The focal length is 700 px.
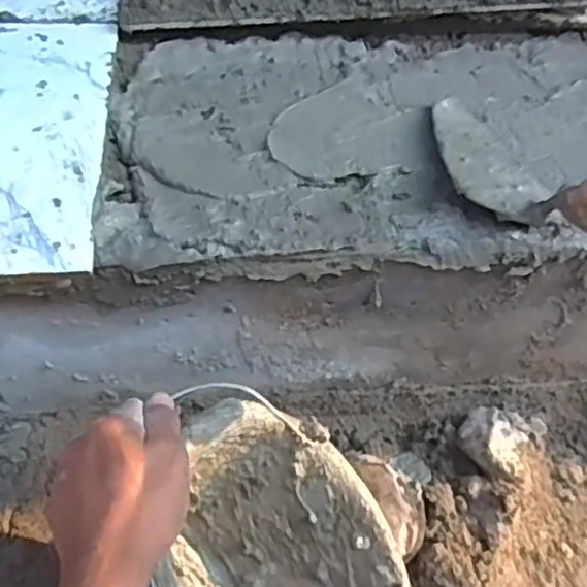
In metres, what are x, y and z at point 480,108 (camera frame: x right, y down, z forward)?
(0.168, -0.166, 0.616)

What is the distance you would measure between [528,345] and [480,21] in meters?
0.332

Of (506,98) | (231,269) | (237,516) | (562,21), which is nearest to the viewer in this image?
(231,269)

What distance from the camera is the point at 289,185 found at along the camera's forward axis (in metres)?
0.552

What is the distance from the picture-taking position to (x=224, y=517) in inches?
22.74

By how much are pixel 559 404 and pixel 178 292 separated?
0.406 metres

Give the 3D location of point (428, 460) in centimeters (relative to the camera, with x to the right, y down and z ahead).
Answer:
(12.9, 15.9, 66.3)

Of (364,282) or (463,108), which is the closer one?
(364,282)

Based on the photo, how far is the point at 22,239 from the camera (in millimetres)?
495

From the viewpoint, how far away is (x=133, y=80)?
625 millimetres

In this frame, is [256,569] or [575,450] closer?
[256,569]

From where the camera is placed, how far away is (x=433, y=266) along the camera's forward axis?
52.6cm

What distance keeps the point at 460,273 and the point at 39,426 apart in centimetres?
40.9

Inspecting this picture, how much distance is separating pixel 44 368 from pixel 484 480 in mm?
407

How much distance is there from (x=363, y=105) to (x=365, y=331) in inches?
7.91

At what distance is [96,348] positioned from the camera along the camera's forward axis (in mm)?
581

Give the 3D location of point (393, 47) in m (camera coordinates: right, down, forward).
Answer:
(0.099, -0.243, 0.679)

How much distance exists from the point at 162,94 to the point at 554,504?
520mm

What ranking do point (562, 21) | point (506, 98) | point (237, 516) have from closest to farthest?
point (237, 516)
point (506, 98)
point (562, 21)

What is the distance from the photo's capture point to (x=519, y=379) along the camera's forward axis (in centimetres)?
67.5

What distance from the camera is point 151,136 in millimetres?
578

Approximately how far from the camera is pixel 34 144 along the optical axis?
554mm
